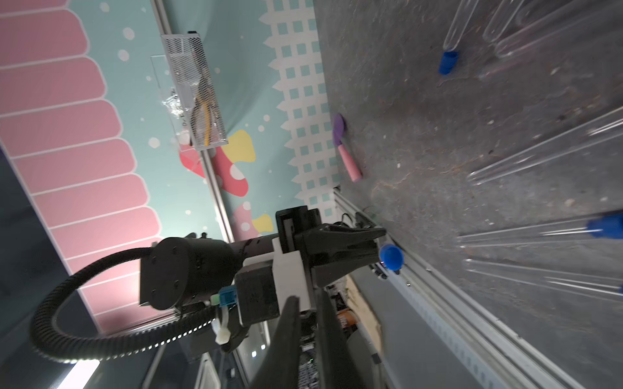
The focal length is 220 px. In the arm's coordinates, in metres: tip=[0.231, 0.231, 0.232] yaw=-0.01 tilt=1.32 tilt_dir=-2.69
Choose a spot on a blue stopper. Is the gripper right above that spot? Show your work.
Blue stopper: pixel (451, 55)
Spot straight below the gripper: right of the picture
Error right in the picture ≈ -0.182 m
Error up in the picture ≈ 0.002 m
Picture right, in the arm's axes = (cos(yaw), sin(yaw)) = (cos(-0.01), sin(-0.01)) = (1.000, -0.010)
Picture up, in the arm's axes = (-sin(yaw), cos(yaw)) = (0.010, 1.000)
Move = error right × picture right + error up × picture up = -0.182 × (1.000, -0.010) + 0.002 × (0.010, 1.000) = (-0.182, 0.004) m
New position = tip + move = (0.231, 0.231) + (-0.182, 0.004) = (0.049, 0.235) m
Length of the move = √((-0.182)² + 0.004²) = 0.182 m
Lined up (within 0.02 m)? 0.182 ≥ 0.02, so no
